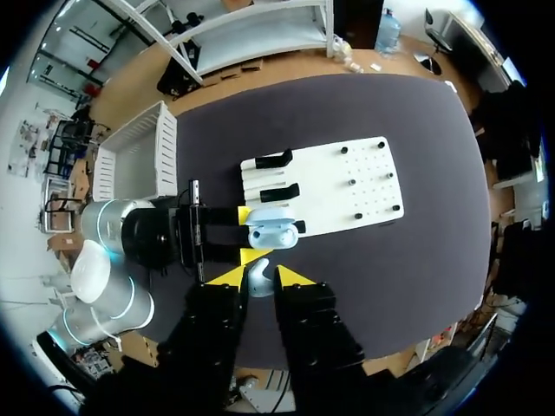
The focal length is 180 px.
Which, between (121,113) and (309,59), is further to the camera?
(121,113)

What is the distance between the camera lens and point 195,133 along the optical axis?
1.293 ft

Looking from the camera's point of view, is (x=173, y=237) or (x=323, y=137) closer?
(x=173, y=237)

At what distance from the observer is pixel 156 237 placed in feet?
0.531

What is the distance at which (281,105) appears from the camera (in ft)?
1.154

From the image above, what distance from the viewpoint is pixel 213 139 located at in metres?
0.380

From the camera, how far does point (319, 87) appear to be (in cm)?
33.6

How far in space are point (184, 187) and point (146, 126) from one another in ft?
0.783

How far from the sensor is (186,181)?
38.6 centimetres

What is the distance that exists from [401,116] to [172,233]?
1.565ft

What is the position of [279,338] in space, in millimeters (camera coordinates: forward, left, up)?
(312, -27, -291)

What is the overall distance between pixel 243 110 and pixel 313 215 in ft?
0.886

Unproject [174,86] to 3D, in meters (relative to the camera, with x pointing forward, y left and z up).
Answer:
(1.227, 0.810, 1.024)

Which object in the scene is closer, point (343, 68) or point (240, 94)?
point (240, 94)

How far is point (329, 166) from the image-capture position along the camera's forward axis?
0.314 metres

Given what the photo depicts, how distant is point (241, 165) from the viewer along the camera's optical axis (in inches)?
13.77

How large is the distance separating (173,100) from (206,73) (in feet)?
1.378
